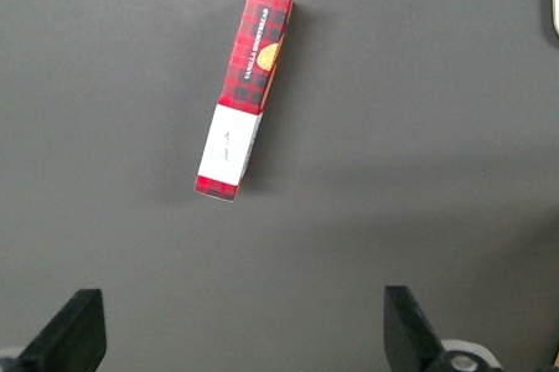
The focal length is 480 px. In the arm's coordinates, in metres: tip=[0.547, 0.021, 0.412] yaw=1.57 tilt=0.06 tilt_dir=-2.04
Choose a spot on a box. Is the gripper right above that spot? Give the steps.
Box: at (268, 3)
Where the gripper would land: (281, 132)
Error right in the image ≈ -0.006 m
Error up in the image ≈ 0.134 m
Image right, in the arm's axes = (cos(yaw), sin(yaw)) = (cos(1.57), sin(1.57)) = (0.001, 1.000)
Image up, in the arm's axes = (-sin(yaw), cos(yaw)) = (-1.000, 0.001)
Move = error right · image right + error up · image up = -0.006 · (0.001, 1.000) + 0.134 · (-1.000, 0.001) = (-0.134, -0.006) m
Goal = tip + move = (0.547, 0.021) + (-0.134, -0.006) = (0.413, 0.015) m
Distance to move = √((-0.134)² + (-0.006)²) = 0.134 m
Lined up (within 0.02 m)? 0.134 ≥ 0.02, so no
